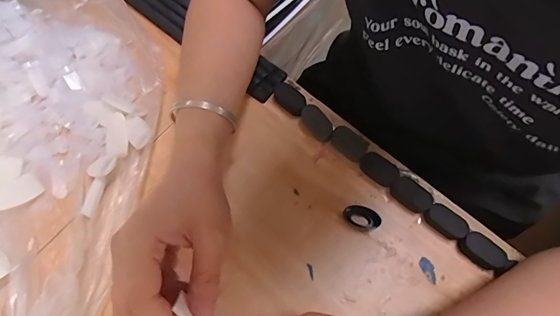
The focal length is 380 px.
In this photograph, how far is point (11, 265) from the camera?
0.34m

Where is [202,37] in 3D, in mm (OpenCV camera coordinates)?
(-71, -110, 346)

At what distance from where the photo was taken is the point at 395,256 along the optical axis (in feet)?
1.13

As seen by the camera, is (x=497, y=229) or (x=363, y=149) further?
(x=497, y=229)

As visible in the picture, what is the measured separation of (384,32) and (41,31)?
1.206ft

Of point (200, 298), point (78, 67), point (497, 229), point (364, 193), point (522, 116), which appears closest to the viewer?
point (200, 298)

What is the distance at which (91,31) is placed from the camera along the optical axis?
0.41m

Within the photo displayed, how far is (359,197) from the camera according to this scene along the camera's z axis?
0.36 metres

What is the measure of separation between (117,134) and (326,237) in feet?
0.75

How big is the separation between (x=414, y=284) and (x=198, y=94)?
0.825 feet

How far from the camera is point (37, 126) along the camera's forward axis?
39.2cm

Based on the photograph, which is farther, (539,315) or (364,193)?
(364,193)

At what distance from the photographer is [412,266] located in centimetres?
34.1

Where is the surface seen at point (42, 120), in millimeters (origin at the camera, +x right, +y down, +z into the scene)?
(-246, -39, 392)

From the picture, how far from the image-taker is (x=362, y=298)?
331 millimetres

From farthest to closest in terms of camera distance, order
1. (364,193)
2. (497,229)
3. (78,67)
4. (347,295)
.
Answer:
1. (497,229)
2. (78,67)
3. (364,193)
4. (347,295)

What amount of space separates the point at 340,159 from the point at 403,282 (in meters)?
0.13

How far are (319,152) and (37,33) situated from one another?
343 mm

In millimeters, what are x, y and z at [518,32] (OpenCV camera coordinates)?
(147, -77, 233)

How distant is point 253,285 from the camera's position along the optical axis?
1.096 feet

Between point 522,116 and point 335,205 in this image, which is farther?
point 335,205

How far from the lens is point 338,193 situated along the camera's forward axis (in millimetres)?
365

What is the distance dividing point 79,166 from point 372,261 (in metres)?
0.30
